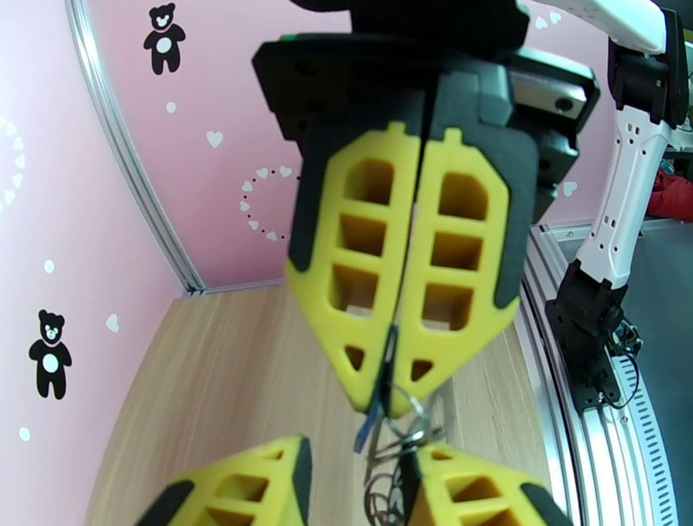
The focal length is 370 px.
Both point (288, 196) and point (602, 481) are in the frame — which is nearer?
point (602, 481)

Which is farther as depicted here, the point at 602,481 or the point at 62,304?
the point at 62,304

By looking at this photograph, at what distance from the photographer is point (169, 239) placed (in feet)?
2.449

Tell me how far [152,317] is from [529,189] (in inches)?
31.28

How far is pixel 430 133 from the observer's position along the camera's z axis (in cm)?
7.7

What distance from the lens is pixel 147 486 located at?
40.6 cm

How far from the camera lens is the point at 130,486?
0.406 m

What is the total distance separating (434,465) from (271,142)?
63.7 centimetres

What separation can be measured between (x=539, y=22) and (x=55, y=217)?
35.12 inches

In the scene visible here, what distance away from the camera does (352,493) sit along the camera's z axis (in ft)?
1.207

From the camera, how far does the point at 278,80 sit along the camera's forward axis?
0.286ft

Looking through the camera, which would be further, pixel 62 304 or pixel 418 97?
pixel 62 304

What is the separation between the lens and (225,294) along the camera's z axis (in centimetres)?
73.3

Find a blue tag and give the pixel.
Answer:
(365, 428)

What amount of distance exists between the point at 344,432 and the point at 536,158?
43.8cm

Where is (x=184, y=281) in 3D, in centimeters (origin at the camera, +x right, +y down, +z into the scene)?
(-41.6, 2.4, 81.2)

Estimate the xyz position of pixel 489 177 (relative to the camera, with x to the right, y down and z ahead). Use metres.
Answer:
(0.029, -0.020, 0.072)

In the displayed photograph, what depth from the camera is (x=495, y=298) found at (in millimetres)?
73
